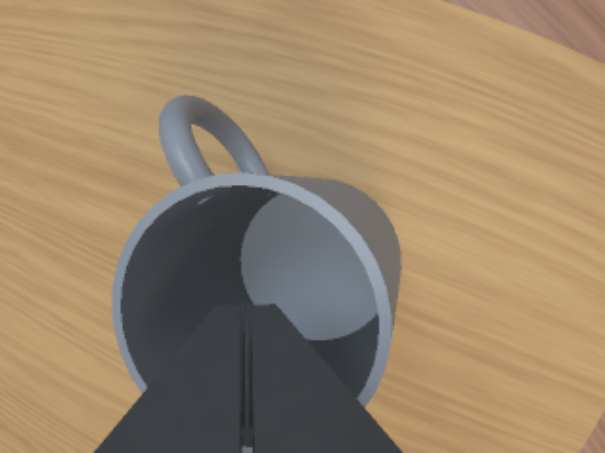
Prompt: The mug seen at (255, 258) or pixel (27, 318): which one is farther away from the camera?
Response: Pixel (27, 318)

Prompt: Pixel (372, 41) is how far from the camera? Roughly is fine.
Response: 21 centimeters

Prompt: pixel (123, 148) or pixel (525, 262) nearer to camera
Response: Pixel (525, 262)

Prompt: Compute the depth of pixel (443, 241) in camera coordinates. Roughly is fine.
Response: 21 centimeters

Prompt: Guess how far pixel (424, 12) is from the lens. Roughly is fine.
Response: 20 centimeters

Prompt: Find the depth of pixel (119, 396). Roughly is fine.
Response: 25 centimeters

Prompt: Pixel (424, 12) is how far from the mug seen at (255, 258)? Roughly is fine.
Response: 13 centimeters

